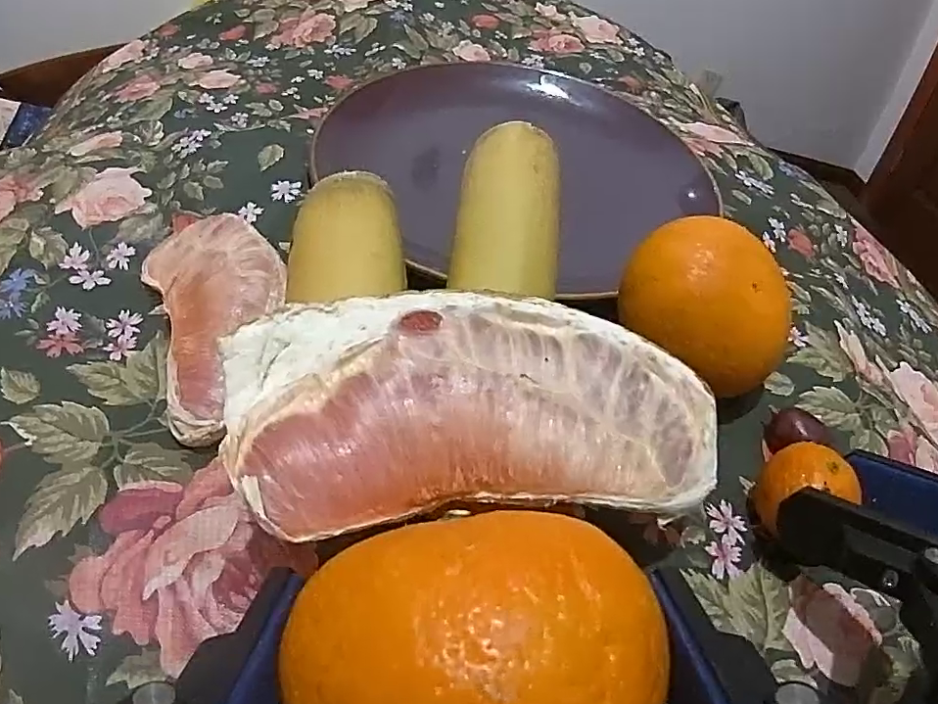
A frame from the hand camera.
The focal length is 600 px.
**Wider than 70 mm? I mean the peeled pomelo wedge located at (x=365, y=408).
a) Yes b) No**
b

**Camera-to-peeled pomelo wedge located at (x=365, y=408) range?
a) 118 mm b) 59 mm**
a

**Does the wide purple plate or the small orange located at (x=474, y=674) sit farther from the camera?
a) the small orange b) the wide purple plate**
b

